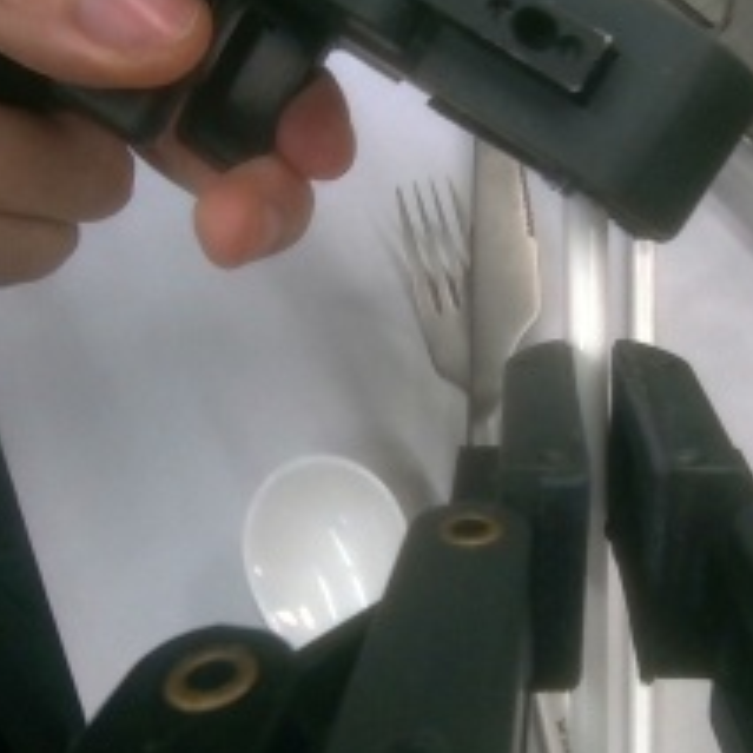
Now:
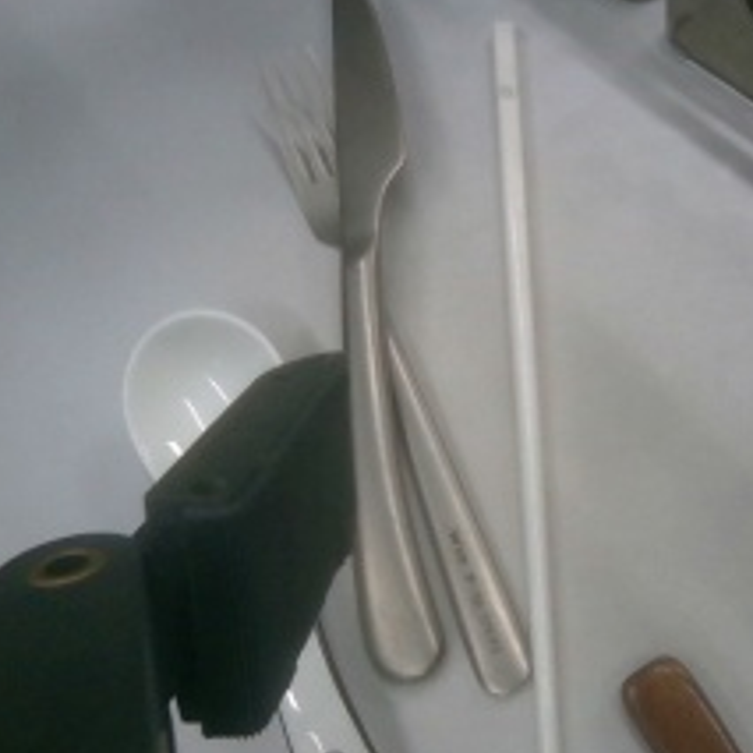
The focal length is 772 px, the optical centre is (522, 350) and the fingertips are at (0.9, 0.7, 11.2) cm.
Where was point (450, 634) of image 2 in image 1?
out of view
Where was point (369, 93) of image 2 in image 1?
[509, 240]
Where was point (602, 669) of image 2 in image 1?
out of view
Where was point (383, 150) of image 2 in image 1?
[519, 304]
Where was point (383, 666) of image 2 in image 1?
out of view
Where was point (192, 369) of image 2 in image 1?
[314, 515]
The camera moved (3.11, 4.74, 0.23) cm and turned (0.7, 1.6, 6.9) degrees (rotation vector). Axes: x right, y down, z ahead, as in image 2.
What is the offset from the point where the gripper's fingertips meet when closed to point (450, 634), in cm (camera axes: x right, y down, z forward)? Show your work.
In image 1: out of view, so can't triangulate
Depth by eye ≈ 17.9 cm
Right of the camera = (x - centre x) * depth / focal length = (450 - 522) * 17.9 / 772 = -1.7 cm
Down from the camera = (y - centre y) * depth / focal length = (634 - 350) * 17.9 / 772 = 6.6 cm
From the fingertips = (right, down, depth) - fingertips = (-1.7, 6.6, 17.9) - (0.9, 0.7, 11.2) = (-2.6, 5.9, 6.7) cm
Between the fingers? no
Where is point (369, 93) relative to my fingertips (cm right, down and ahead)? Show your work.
In image 1: (509, 240)
Lens distortion: small
Corrected for the turn = (509, 240) rotated by (-0.7, -1.6, -6.9) degrees = (475, 253)
Disparity in y = 253 - 93 = 160 px
Pixels from centre = 253 - 350 = -97 px
Depth = (focal length * move down - pixels from centre * move ahead) / disparity = (772 * 4.74 - (-97) * 0.23) / 160 = (3659.28 - (-22.31)) / 160 = 3681.59 / 160 = 23.0 cm
Right of the camera = (x - centre x) * depth / focal length = (369 - 522) * 23.0 / 772 = -4.6 cm
Down from the camera = (y - centre y) * depth / focal length = (93 - 350) * 23.0 / 772 = -7.7 cm
From the fingertips = (right, down, depth) - fingertips = (-4.6, -7.7, 23.0) - (0.9, 0.7, 11.2) = (-5.5, -8.4, 11.8) cm
Between the fingers? no
